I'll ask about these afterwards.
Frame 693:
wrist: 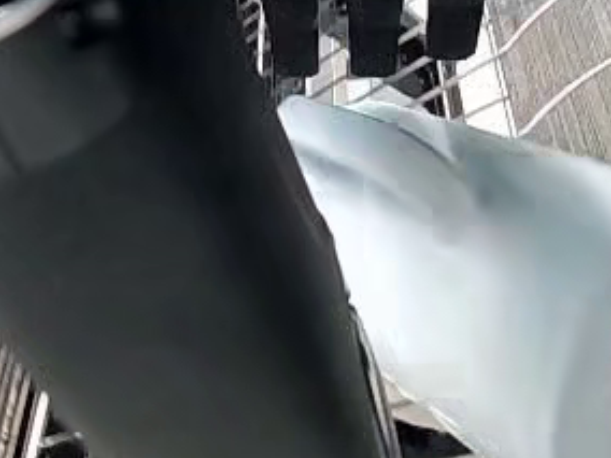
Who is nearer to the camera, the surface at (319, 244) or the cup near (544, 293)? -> the surface at (319, 244)
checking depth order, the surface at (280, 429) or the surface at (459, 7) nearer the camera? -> the surface at (280, 429)
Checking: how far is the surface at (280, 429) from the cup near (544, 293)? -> roughly 55 mm
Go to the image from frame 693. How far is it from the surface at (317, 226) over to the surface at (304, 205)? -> roughly 4 mm
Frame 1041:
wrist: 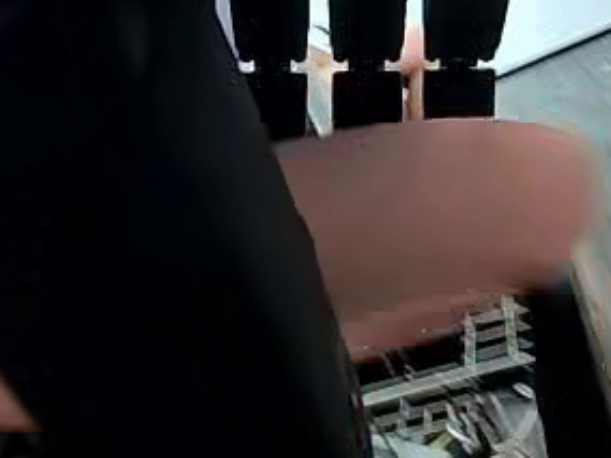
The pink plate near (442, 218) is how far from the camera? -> roughly 100 mm
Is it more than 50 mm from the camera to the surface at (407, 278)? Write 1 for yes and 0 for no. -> 1
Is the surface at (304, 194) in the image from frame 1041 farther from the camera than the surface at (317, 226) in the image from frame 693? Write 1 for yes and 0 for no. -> 1
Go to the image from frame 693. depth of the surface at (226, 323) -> roughly 60 mm
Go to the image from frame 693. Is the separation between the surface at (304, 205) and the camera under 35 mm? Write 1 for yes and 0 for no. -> 0
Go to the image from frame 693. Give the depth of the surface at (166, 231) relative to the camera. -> roughly 53 mm
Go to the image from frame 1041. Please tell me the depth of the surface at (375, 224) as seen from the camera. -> roughly 97 mm
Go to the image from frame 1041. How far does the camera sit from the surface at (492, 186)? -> roughly 103 mm
